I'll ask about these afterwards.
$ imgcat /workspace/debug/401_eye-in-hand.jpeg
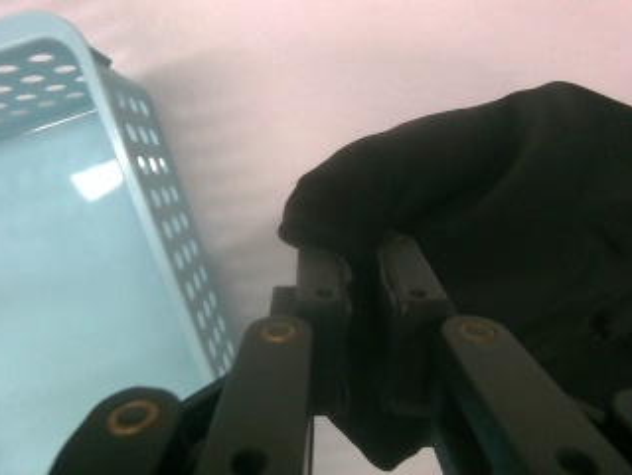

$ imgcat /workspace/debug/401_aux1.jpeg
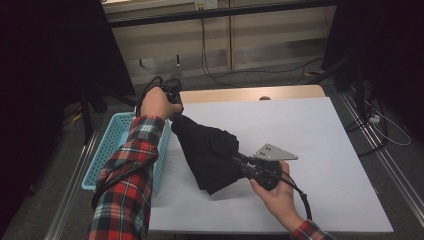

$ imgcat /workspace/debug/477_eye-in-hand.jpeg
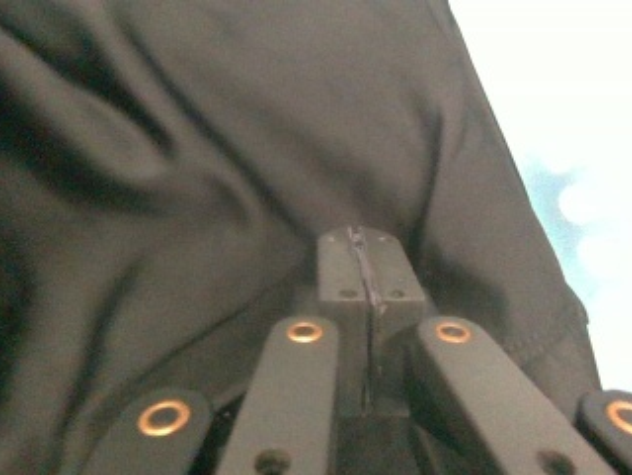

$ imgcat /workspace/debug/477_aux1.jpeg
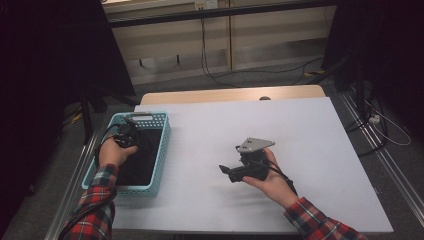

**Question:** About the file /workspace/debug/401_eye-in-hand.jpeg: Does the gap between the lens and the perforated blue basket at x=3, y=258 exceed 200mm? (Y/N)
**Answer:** Y

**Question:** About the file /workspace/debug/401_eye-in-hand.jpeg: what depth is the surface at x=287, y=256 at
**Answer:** 257mm

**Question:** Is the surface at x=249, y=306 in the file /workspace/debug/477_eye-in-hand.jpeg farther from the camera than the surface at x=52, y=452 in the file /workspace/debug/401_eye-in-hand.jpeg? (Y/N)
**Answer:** N

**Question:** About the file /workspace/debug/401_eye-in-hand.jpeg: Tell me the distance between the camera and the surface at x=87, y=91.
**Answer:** 211mm

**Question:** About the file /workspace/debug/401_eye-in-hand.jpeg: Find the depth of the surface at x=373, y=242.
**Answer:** 108mm

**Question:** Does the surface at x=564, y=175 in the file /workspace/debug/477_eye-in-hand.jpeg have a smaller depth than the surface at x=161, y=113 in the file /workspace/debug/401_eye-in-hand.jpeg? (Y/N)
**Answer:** Y

